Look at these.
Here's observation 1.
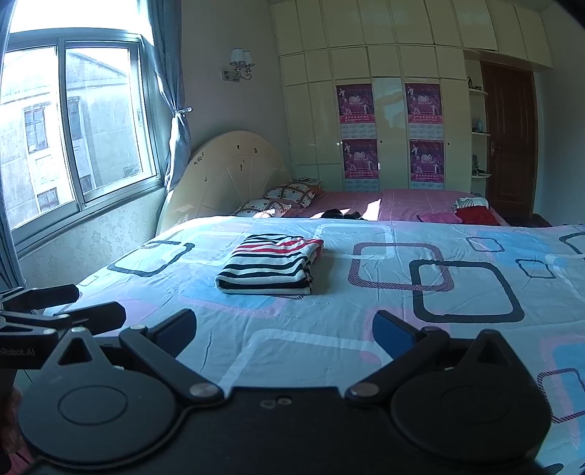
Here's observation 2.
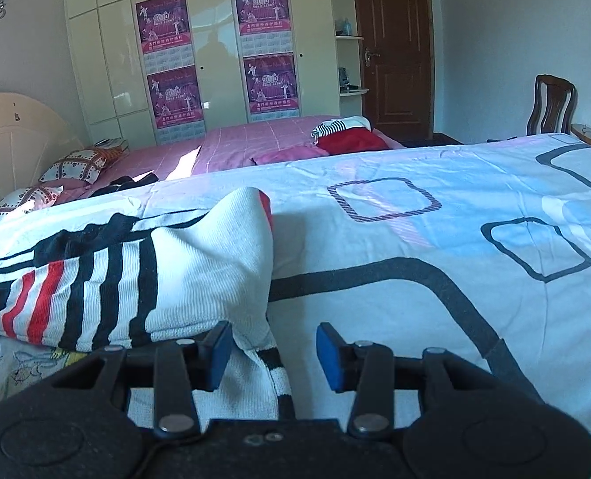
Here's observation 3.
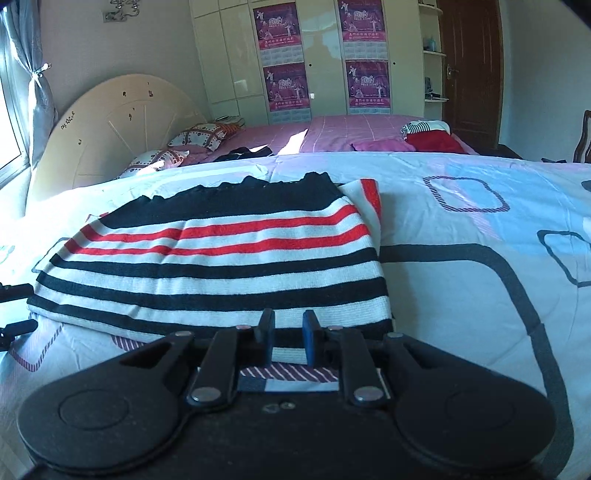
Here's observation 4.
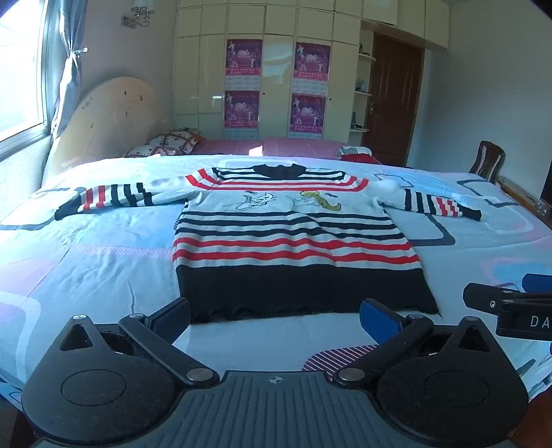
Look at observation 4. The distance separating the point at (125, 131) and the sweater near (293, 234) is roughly 6 ft.
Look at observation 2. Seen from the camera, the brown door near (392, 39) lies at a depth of 9 ft.
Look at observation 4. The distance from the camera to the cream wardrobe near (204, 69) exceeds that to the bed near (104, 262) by 7 ft.
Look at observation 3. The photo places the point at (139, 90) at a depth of 5 ft.
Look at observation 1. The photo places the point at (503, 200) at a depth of 9 ft.
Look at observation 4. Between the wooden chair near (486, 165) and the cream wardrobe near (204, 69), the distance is 11 ft.
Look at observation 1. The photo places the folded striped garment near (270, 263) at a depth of 2 ft.
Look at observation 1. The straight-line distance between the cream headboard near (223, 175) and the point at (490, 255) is 6 ft.
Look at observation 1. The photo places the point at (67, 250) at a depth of 3 ft.
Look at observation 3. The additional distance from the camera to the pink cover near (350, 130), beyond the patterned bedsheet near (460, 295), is 4 ft.
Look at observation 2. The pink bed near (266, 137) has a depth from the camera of 6 ft.
